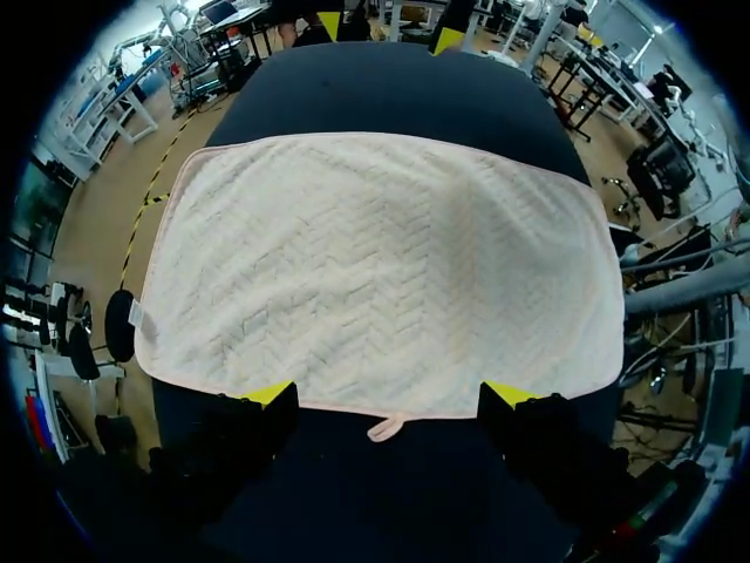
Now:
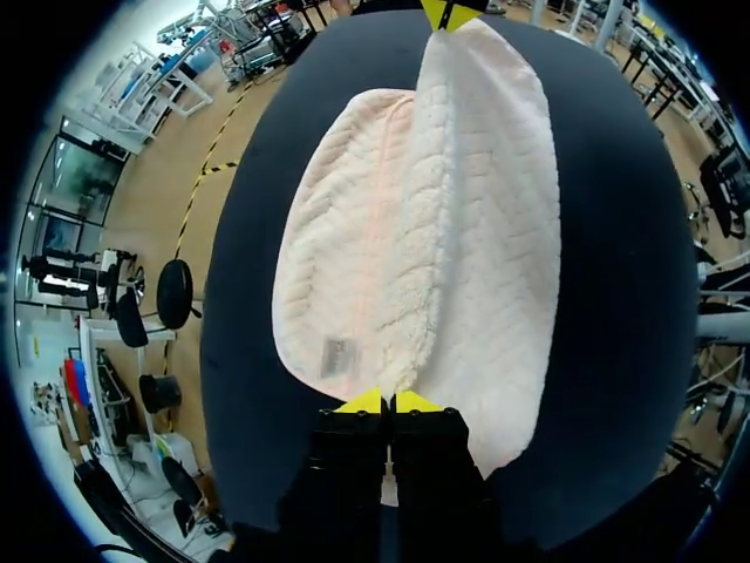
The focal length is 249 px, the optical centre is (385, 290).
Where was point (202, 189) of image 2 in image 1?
[143, 220]
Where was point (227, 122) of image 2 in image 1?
[169, 151]
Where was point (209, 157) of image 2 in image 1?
[151, 187]
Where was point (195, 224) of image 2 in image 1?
[136, 256]
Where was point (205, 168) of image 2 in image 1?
[148, 198]
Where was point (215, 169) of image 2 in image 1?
[156, 199]
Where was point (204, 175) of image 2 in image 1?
[146, 205]
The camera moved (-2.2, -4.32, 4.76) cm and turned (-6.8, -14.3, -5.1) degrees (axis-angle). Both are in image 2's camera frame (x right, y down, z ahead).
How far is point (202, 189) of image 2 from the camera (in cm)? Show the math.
Match in image 1: (143, 220)
Lens distortion: too large to triangulate
Depth ≈ 118.0 cm
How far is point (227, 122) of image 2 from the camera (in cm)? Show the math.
Match in image 1: (169, 151)
Lens distortion: too large to triangulate
Depth ≈ 123.3 cm
